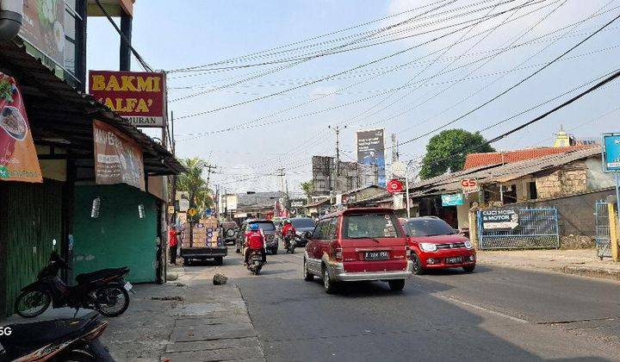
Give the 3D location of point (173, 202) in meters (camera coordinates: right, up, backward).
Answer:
(-8.47, -1.36, -32.56)

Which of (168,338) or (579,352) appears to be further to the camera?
(168,338)

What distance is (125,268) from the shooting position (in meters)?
10.6

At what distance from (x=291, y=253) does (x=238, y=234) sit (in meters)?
5.09

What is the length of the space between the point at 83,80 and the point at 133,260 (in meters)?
5.25

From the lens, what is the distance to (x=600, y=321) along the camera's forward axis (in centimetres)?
805

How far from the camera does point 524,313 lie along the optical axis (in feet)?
29.1

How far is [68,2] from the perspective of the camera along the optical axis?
1334cm

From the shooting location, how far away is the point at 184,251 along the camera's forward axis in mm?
23953

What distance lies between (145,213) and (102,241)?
1.43 meters

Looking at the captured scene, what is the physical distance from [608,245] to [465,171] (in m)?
21.3

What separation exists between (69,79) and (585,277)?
47.8 feet

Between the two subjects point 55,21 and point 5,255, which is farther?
point 55,21

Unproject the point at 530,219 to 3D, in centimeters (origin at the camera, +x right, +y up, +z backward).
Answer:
(975, -169, -2314)

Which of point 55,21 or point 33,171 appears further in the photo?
point 55,21

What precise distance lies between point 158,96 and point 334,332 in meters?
9.69

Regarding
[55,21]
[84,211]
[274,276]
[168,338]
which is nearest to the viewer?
[168,338]

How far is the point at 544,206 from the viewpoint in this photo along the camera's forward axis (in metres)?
23.4

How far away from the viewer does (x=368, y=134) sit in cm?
6988

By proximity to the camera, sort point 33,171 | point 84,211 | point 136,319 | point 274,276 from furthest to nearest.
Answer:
point 274,276, point 84,211, point 136,319, point 33,171

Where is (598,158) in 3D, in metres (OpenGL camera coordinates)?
(14.35, 1.14, -26.12)

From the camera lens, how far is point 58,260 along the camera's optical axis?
9.53m

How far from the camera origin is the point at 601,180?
26547 millimetres
